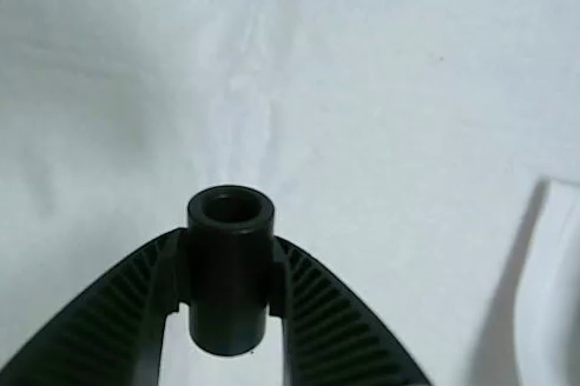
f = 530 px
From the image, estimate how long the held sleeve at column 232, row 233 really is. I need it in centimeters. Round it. Around 4cm.
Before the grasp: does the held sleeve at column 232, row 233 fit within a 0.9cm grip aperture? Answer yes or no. No.
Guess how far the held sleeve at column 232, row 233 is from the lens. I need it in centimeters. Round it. Around 12cm.
